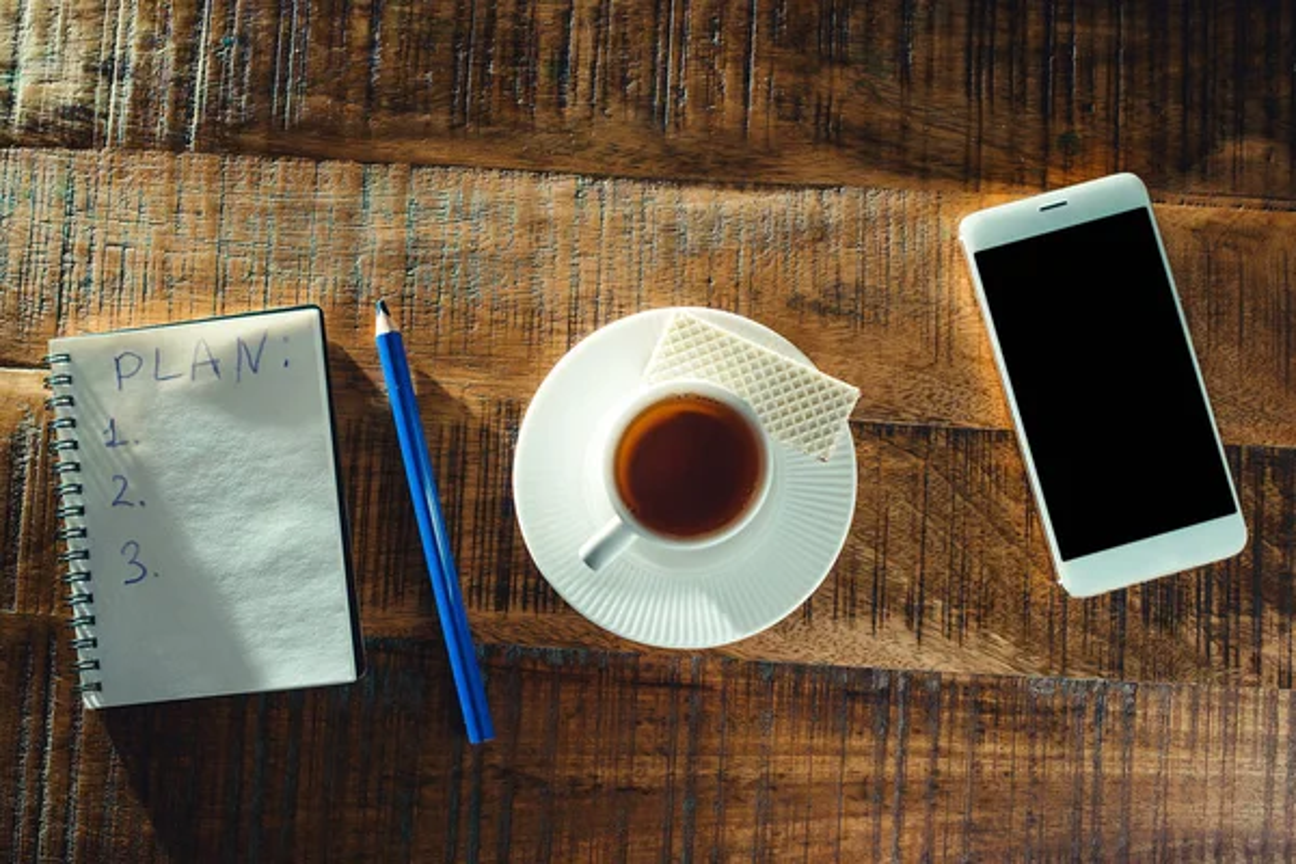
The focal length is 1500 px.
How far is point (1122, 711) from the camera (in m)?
0.61
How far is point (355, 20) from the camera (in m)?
0.61
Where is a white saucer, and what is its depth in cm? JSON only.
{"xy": [657, 573], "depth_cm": 56.4}
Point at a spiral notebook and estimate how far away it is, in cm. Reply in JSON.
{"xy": [204, 510], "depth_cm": 59.3}
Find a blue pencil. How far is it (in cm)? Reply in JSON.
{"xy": [433, 534], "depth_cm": 58.5}
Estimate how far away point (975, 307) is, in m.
0.61
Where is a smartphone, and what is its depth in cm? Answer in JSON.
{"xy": [1102, 383], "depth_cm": 59.5}
